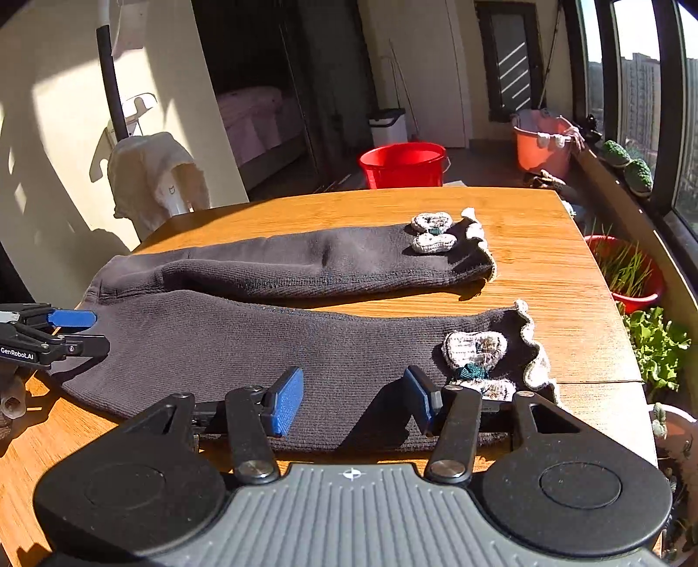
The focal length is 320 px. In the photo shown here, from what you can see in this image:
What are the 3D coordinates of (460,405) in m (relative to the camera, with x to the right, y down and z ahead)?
(0.030, 0.030, 0.083)

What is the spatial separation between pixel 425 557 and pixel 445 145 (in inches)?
100.58

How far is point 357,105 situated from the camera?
6.564 feet

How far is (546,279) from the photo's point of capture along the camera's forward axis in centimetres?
21.4

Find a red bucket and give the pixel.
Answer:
(403, 163)

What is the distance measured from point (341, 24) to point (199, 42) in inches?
57.75

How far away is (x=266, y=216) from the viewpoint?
0.40m

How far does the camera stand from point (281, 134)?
208.2cm

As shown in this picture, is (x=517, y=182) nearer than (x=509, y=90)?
Yes

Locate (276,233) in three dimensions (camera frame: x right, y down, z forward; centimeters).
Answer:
(-8.5, -7.1, 35.4)

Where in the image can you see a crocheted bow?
(476, 349)

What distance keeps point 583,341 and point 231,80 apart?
6.753ft

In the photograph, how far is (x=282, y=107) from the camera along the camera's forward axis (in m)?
1.97

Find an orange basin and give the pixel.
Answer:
(540, 145)

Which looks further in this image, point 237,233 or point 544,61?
point 544,61

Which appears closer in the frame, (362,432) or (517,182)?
(362,432)

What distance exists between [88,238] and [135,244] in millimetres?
143

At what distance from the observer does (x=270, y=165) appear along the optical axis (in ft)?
6.73

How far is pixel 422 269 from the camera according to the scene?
0.20 meters

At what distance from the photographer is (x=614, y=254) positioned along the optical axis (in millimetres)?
801
